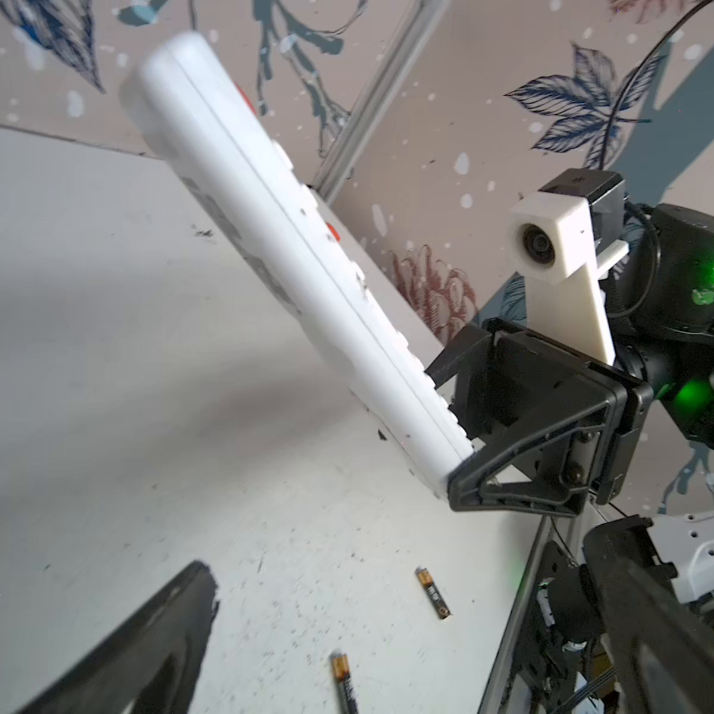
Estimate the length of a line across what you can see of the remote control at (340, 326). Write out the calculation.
True size ≈ 14.4 cm
Endpoints: (150, 54), (447, 480)
Size in the image = √((447 - 150)² + (480 - 54)²) = 519 px
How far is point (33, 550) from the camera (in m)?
0.24
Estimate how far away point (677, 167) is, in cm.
57.4
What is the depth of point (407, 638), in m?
0.35
